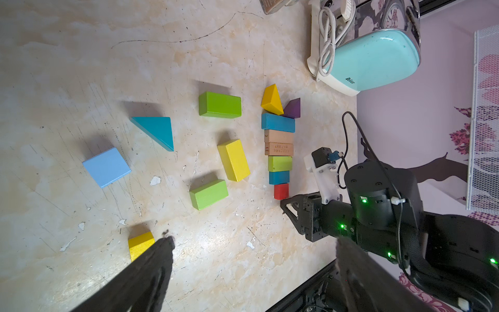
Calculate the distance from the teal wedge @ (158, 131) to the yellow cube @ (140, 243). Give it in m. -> The Euclidean distance from the teal wedge @ (158, 131) to the yellow cube @ (140, 243) measures 0.124 m.
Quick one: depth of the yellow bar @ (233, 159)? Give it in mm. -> In camera coordinates, the yellow bar @ (233, 159) has a depth of 275 mm.
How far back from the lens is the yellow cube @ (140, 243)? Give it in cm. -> The depth of the yellow cube @ (140, 243) is 20.1 cm.
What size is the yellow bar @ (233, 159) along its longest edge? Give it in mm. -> The object referred to as the yellow bar @ (233, 159) is roughly 63 mm long.
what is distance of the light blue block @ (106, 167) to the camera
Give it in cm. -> The z-distance from the camera to the light blue block @ (106, 167) is 17.8 cm.
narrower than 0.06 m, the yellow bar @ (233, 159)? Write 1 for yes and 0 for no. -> 1
